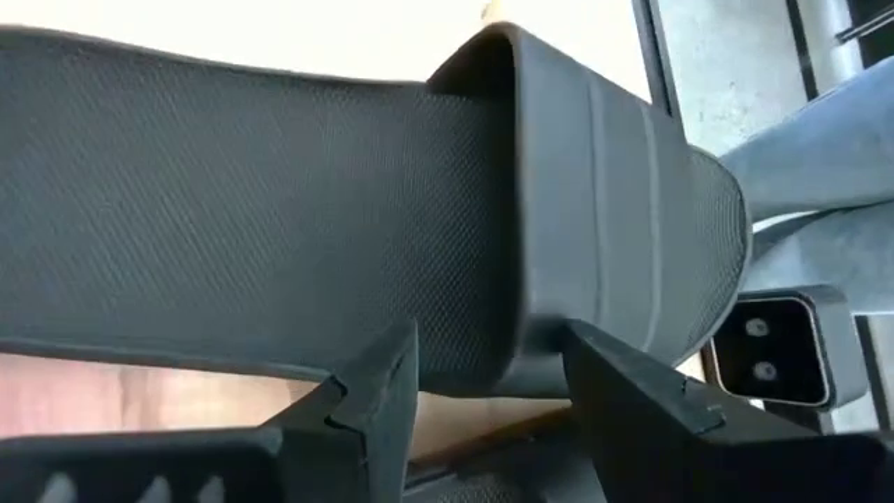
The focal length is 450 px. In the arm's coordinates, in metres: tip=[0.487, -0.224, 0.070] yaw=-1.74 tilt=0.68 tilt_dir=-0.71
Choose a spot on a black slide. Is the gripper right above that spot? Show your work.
Black slide: at (256, 211)
Going straight down, the gripper lands at: (452, 339)
Error right in the image ~ -0.057 m
Error up in the image ~ 0.037 m
Image right, in the arm's axes = (cos(yaw), sin(yaw)) = (cos(-1.74), sin(-1.74)) = (-0.168, -0.986)
Image up, in the arm's axes = (-sin(yaw), cos(yaw)) = (0.986, -0.168)
Move = error right * image right + error up * image up = -0.057 * (-0.168, -0.986) + 0.037 * (0.986, -0.168) = (0.046, 0.050) m
New position = tip + move = (0.487, -0.224) + (0.046, 0.050) = (0.533, -0.174) m
Length of the move = sqrt(0.046**2 + 0.050**2) = 0.068 m
Lined up (within 0.02 m)? 0.068 >= 0.02, so no
